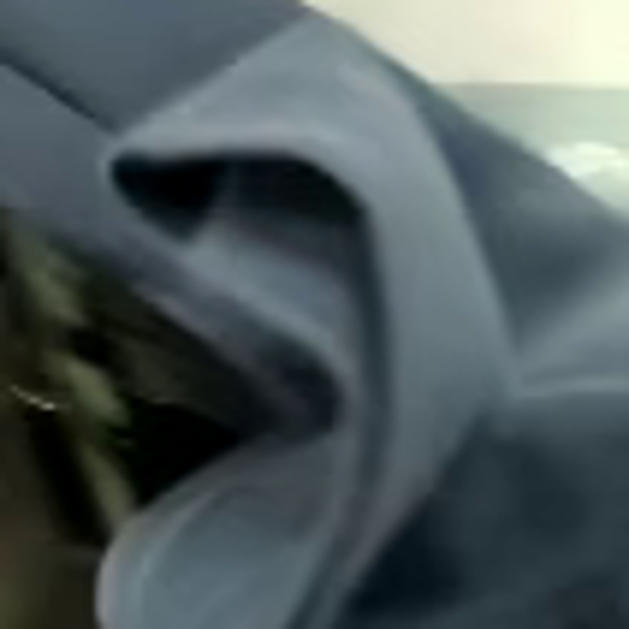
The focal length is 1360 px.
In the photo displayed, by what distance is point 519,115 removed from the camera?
0.374 m

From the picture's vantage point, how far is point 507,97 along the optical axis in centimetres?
37.5

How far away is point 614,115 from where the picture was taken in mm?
366

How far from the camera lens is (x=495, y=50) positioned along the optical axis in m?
0.375

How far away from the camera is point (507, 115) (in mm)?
375

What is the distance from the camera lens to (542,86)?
0.371 m

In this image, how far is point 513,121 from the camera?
0.375 metres

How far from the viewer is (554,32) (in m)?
0.369

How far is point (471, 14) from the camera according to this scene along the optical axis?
376 mm
